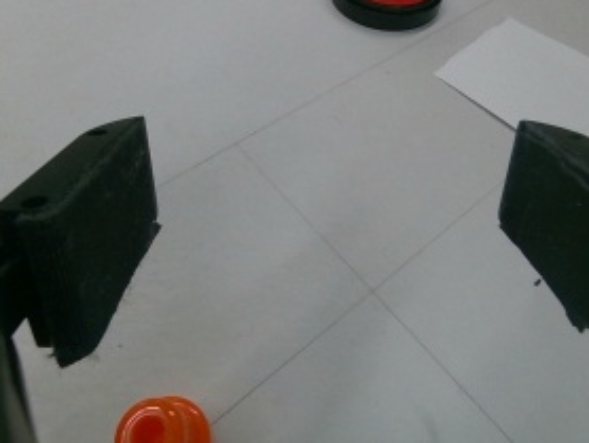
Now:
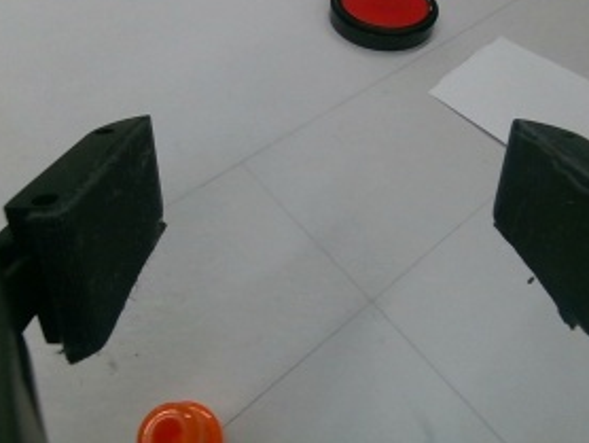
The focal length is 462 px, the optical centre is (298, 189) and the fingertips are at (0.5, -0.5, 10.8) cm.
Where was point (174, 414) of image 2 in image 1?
[157, 411]
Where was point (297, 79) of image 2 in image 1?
[296, 58]
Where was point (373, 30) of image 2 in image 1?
[377, 9]
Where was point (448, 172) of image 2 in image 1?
[454, 157]
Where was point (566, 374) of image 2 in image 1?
[575, 372]
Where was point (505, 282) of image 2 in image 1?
[512, 273]
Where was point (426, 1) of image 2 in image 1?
out of view
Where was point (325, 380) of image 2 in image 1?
[321, 374]
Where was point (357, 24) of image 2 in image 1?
[360, 2]
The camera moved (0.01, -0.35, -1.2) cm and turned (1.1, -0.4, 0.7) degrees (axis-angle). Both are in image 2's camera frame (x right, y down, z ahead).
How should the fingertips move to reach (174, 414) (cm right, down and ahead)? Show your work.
In image 1: (157, 411)
Lens distortion: small
Corrected for the turn = (157, 411) rotated by (-1.1, 0.4, -0.7) degrees = (162, 423)
Shift in x = 162 − 174 = -12 px
Pixels from centre = 162 − 298 = -136 px
Depth = (focal length × move right − pixels from centre × move ahead) ÷ shift = (462 × 0.01 − (-136) × (-1.2)) ÷ (-12) = (4.62 − 163.2) ÷ (-12) = -158.58 ÷ (-12) = 13.2 cm
Right of the camera = (x − centre x) × depth ÷ focal length = (174 − 298) × 13.2 ÷ 462 = -3.5 cm
Down from the camera = (y − centre y) × depth ÷ focal length = (414 − 189) × 13.2 ÷ 462 = 6.4 cm
Offset = (right, down, depth) − fingertips = (-3.5, 6.4, 13.2) − (0.5, -0.5, 10.8) = (-4.0, 6.9, 2.4) cm
Between the fingers? no
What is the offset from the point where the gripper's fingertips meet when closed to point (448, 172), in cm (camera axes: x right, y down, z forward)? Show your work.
In image 1: (454, 157)
Lens distortion: small
Corrected for the turn = (454, 157) rotated by (-1.1, 0.4, -0.7) degrees = (457, 164)
Shift in x = 457 − 448 = 9 px, too small to triangulate
Estimated depth ≈ 23.0 cm
Right of the camera = (x − centre x) × depth ÷ focal length = (448 − 298) × 23.0 ÷ 462 = 7.5 cm
Down from the camera = (y − centre y) × depth ÷ focal length = (172 − 189) × 23.0 ÷ 462 = -0.8 cm
Offset = (right, down, depth) − fingertips = (7.5, -0.8, 23.0) − (0.5, -0.5, 10.8) = (7.0, -0.3, 12.2) cm
Between the fingers? no
